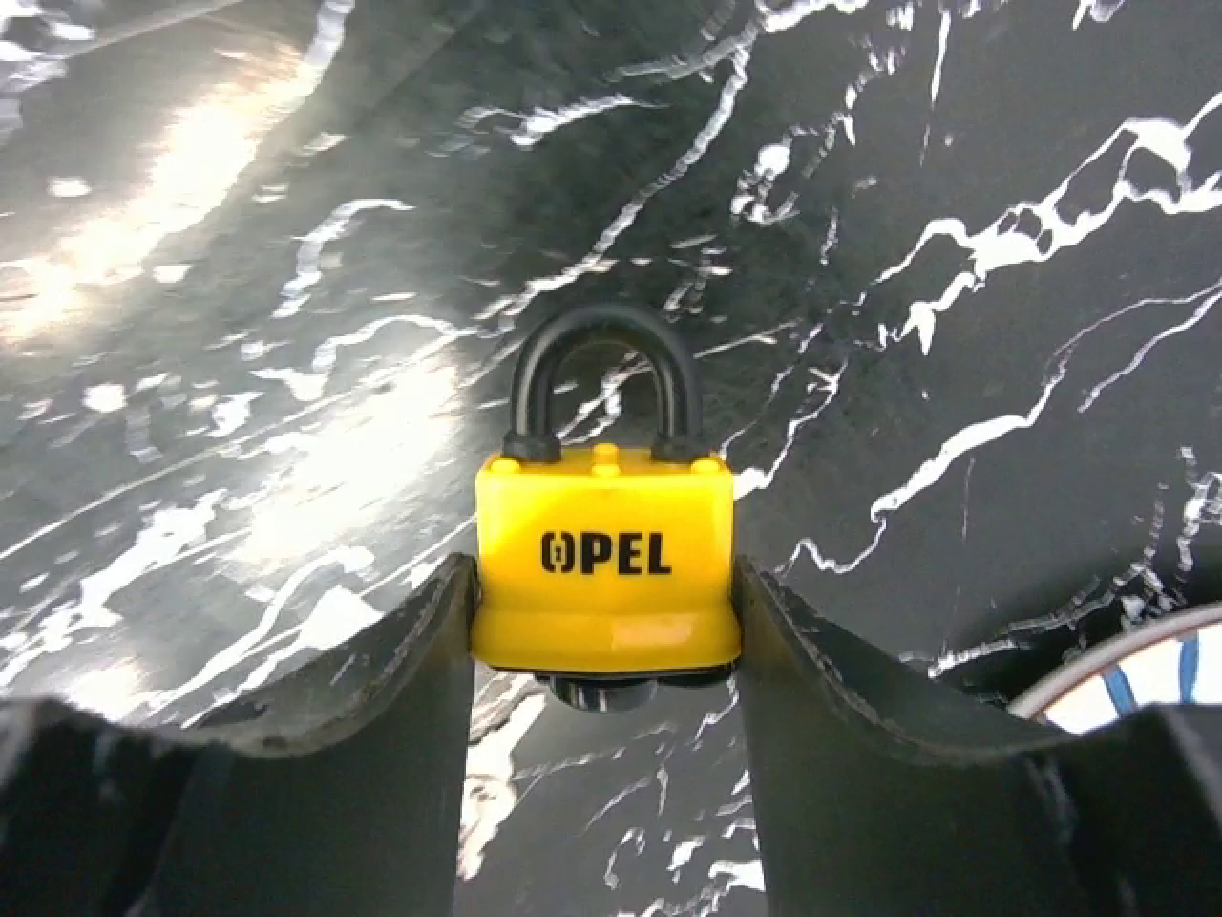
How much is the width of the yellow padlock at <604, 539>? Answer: around 1.7 in
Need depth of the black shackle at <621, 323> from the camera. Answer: around 5.0 in
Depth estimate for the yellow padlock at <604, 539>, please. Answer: around 4.9 in
